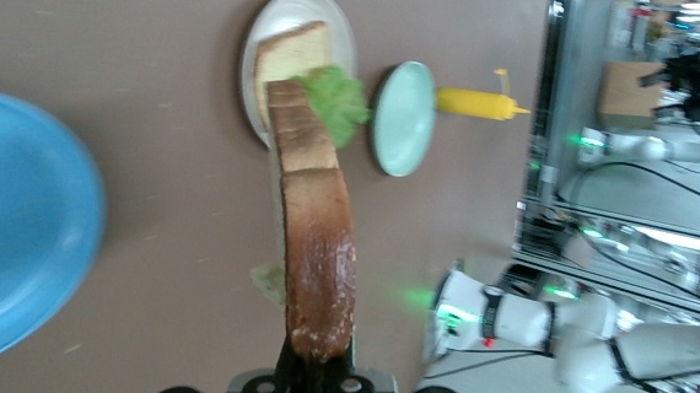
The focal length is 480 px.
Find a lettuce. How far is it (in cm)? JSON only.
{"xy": [335, 95], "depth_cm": 53.3}
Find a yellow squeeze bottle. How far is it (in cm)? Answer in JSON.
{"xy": [496, 107], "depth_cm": 89.3}
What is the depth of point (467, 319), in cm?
119.9
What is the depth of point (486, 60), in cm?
118.6
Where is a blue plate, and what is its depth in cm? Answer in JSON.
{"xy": [27, 187], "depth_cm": 36.1}
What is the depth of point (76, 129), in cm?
39.3
